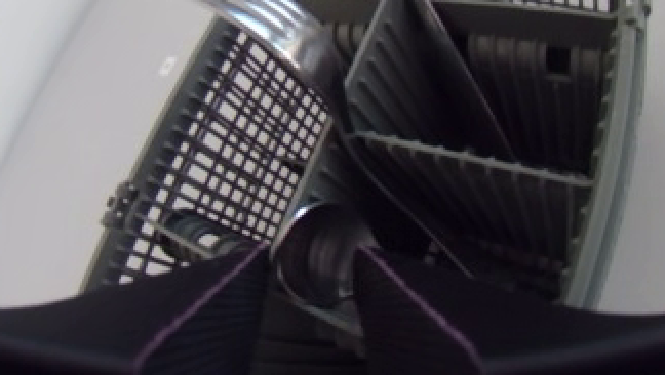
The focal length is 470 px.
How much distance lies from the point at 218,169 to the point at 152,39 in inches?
11.38

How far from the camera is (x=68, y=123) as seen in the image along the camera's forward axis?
1.449 ft

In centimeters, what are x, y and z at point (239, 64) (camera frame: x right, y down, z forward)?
(-3.7, -4.8, 17.6)

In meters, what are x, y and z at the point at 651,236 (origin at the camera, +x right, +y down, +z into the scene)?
(0.144, 0.026, 0.175)

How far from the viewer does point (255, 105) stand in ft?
0.629

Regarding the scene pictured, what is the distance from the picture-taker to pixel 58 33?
1.739ft

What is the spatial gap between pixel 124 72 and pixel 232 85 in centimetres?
30.2

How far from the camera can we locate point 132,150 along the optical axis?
36.4 centimetres

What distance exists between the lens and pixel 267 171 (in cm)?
20.1

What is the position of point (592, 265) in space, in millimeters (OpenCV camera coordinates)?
(57, 18, 91)

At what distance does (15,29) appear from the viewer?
1.565 feet

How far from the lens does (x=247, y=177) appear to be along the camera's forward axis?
19.7 cm

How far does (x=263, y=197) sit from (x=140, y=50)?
11.87 inches

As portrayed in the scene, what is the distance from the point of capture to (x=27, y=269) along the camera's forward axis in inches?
15.24

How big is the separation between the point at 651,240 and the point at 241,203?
0.186m

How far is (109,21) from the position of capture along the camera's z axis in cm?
48.7

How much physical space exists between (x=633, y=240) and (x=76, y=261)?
39.3 cm
